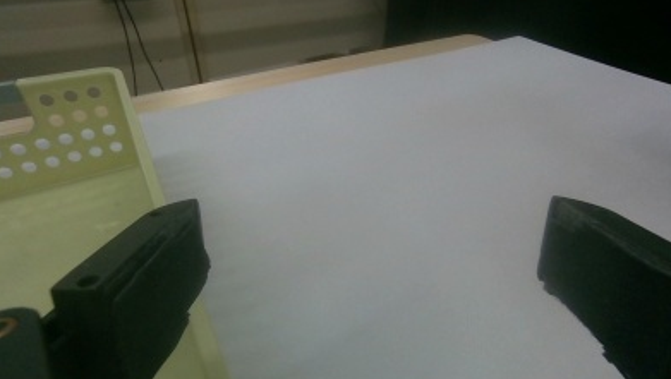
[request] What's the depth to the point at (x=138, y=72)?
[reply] 133.1 cm
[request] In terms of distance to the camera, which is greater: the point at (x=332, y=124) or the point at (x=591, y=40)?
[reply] The point at (x=591, y=40)
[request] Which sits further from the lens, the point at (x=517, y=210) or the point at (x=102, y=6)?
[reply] The point at (x=102, y=6)
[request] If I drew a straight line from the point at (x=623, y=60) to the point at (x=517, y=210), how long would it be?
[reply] 96.1 cm
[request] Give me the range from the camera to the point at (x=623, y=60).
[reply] 95.4 cm
